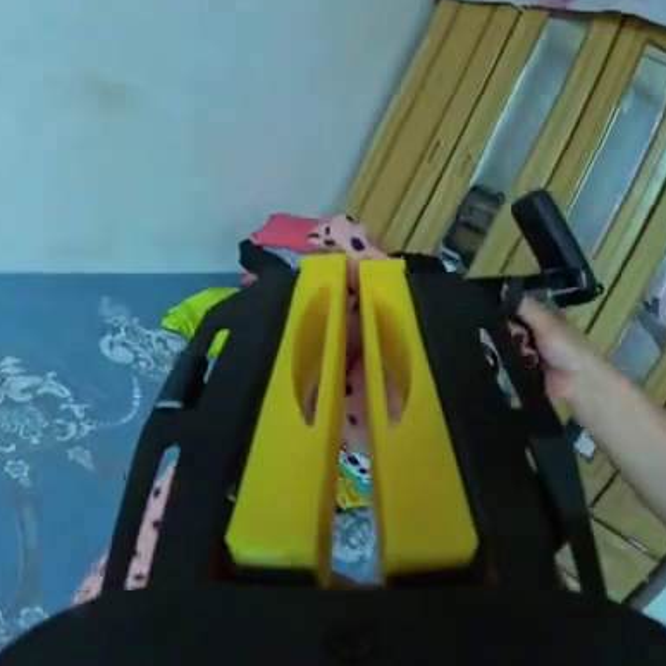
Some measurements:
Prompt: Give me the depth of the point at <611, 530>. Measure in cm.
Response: The camera is 145cm from the point at <611, 530>.

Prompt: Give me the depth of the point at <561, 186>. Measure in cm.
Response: The camera is 143cm from the point at <561, 186>.

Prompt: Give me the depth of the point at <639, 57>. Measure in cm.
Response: The camera is 123cm from the point at <639, 57>.

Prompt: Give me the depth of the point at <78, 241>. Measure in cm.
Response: The camera is 115cm from the point at <78, 241>.

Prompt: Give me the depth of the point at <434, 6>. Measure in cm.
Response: The camera is 162cm from the point at <434, 6>.

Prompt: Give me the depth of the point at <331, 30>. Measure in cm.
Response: The camera is 135cm from the point at <331, 30>.

